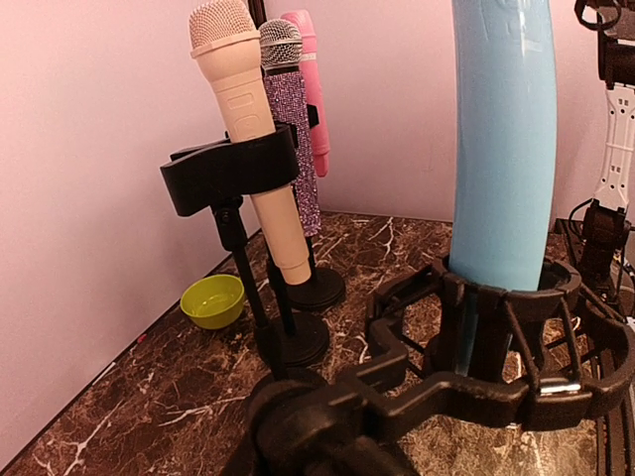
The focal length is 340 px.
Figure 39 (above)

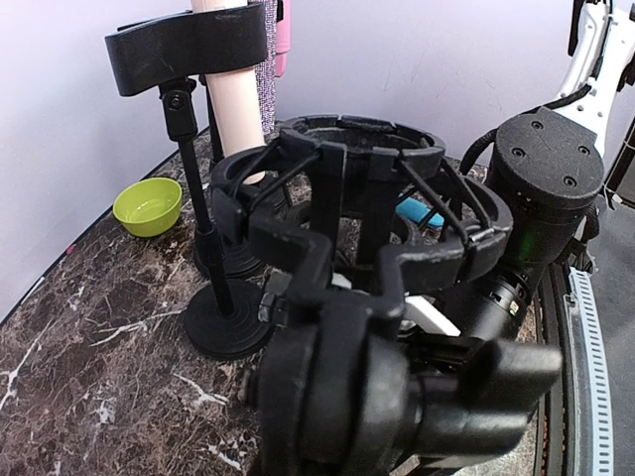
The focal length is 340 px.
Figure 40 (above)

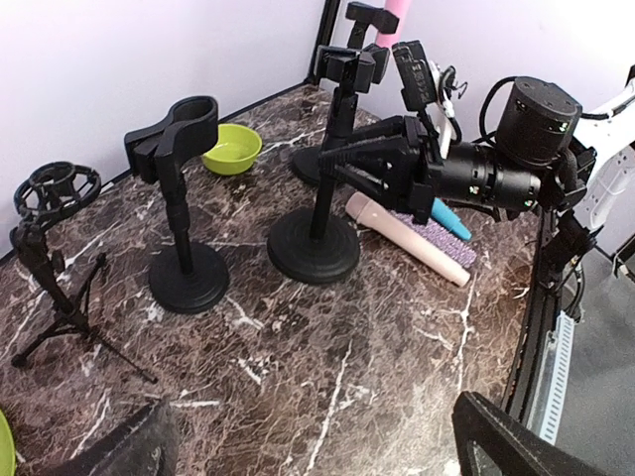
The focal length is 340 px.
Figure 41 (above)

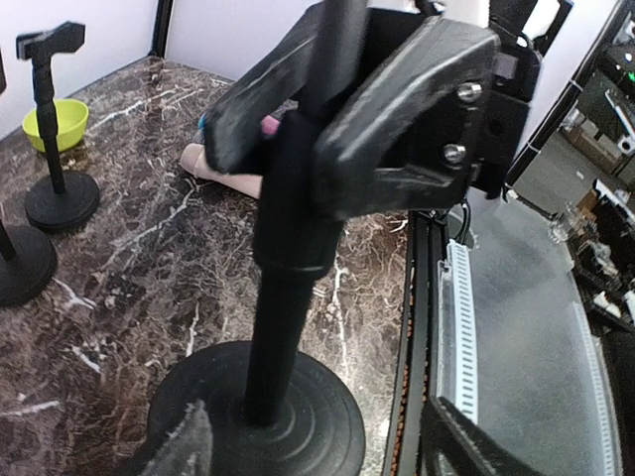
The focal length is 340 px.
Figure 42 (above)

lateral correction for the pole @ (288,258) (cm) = left by 0.8
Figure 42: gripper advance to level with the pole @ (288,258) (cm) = 1.9
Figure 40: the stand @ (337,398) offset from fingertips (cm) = right by 0.3, up by 3.8, back by 2.3
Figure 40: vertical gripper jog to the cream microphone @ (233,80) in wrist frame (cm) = up by 9.9
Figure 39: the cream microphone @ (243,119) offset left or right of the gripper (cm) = left by 4.8
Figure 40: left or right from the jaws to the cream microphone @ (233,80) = left
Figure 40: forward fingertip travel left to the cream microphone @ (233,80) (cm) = 15.7
